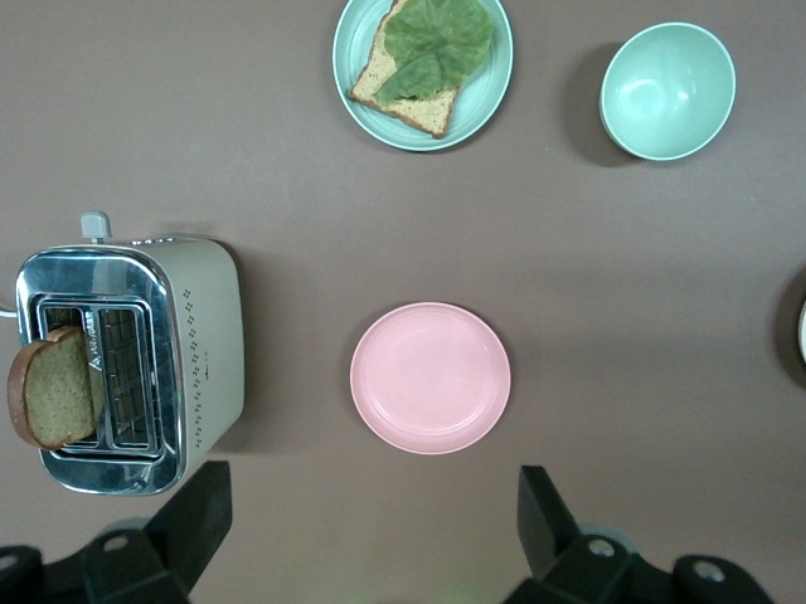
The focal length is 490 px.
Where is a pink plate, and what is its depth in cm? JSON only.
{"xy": [430, 371], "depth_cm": 62.8}
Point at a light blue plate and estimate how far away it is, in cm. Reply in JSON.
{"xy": [482, 93], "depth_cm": 55.1}
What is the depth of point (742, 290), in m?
0.58
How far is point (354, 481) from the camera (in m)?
0.67
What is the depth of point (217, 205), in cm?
60.7
